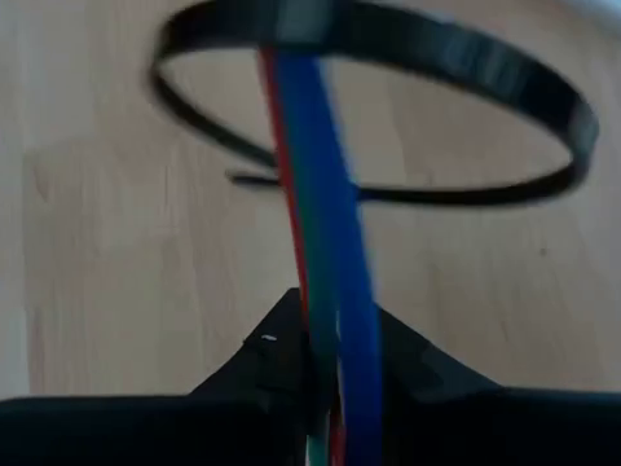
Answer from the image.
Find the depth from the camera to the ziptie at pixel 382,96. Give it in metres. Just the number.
0.158
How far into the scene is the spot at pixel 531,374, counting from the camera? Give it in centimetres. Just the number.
13.2
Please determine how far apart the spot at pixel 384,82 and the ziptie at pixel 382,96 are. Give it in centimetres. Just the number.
0.6
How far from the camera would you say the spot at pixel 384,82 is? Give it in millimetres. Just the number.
159
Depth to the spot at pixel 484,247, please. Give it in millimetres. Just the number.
142
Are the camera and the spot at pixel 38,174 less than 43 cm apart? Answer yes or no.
yes
